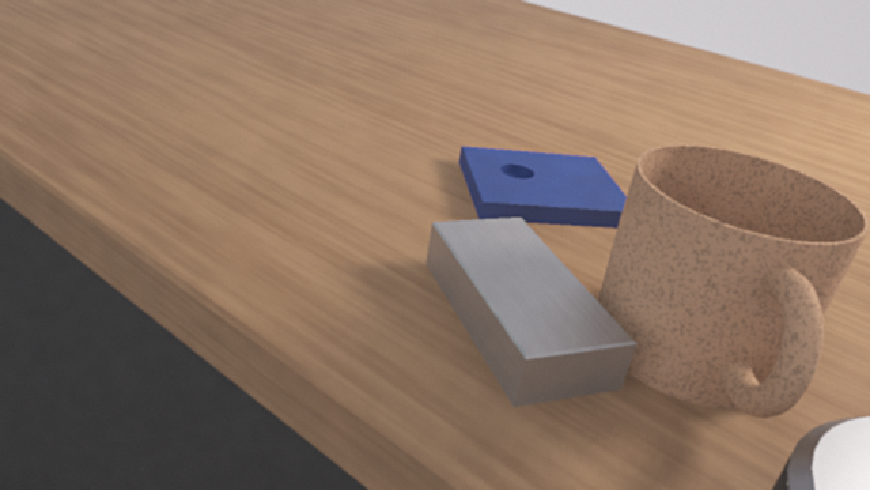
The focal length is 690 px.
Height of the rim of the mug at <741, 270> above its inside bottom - 61 millimetres
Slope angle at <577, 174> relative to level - 0 degrees
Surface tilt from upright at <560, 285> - 90 degrees
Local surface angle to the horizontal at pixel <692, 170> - 90 degrees
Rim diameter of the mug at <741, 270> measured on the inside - 73 millimetres
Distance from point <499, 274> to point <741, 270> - 81 millimetres
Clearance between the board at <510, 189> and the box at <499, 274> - 35 millimetres
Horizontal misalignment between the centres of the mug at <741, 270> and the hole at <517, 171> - 135 millimetres
